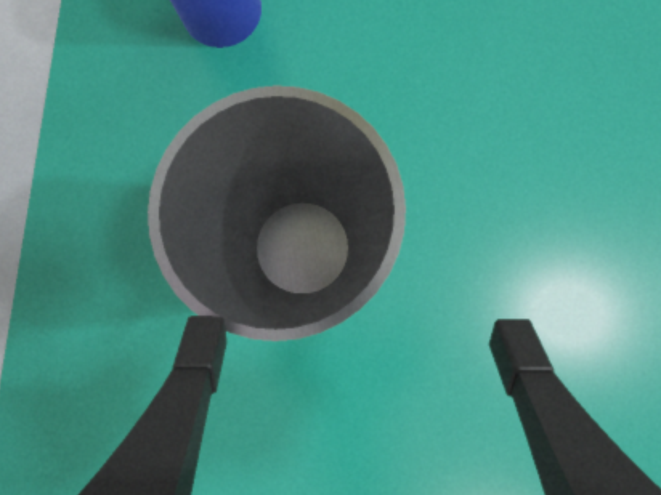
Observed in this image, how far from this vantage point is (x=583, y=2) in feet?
0.86

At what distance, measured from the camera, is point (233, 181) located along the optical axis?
188 mm

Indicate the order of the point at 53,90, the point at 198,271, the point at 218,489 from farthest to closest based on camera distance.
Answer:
the point at 53,90 > the point at 218,489 > the point at 198,271

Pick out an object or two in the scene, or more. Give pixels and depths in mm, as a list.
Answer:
- cup (276, 212): 249 mm

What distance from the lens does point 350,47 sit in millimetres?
261

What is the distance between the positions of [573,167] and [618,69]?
0.06 metres

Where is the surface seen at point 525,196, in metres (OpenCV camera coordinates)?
(0.094, -0.025, 0.252)

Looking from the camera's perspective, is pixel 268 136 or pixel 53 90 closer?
pixel 268 136

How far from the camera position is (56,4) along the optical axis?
0.27m

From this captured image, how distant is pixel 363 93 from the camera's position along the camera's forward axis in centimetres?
25.8

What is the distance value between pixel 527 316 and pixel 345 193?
0.364 ft

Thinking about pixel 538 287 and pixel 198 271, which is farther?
pixel 538 287

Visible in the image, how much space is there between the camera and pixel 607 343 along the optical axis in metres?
0.24

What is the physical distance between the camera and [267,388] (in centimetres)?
24.5

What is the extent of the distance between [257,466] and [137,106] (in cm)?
18.6

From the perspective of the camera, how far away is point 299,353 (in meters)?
0.25

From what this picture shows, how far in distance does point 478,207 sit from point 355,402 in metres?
0.11

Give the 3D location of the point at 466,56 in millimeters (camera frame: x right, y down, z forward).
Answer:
(67, -95, 259)
